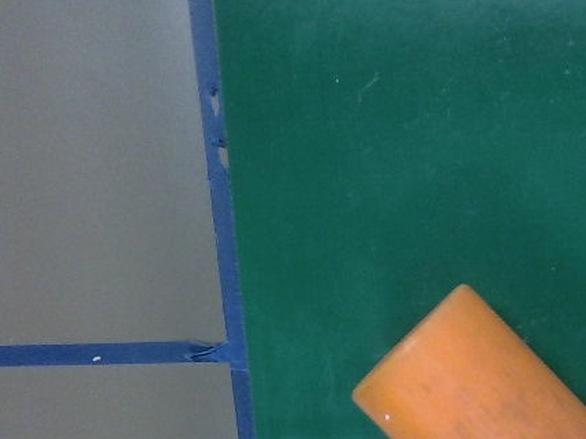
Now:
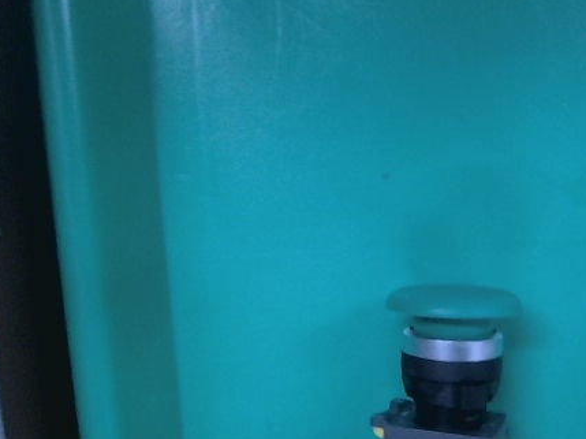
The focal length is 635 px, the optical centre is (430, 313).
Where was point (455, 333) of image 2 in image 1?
out of view
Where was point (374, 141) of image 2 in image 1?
out of view
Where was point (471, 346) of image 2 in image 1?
out of view
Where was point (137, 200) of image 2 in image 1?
out of view
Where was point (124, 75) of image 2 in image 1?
out of view
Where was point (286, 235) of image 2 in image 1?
out of view
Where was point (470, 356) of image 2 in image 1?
out of view
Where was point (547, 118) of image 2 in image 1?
out of view
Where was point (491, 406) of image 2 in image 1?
out of view
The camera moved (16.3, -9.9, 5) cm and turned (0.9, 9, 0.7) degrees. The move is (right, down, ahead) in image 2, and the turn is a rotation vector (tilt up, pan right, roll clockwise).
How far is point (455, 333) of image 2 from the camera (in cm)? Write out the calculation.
Match in image 1: out of view, so can't triangulate
Estimated depth ≈ 17.7 cm
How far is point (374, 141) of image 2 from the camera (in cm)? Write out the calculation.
Match in image 1: out of view, so can't triangulate
Estimated depth ≈ 19.3 cm
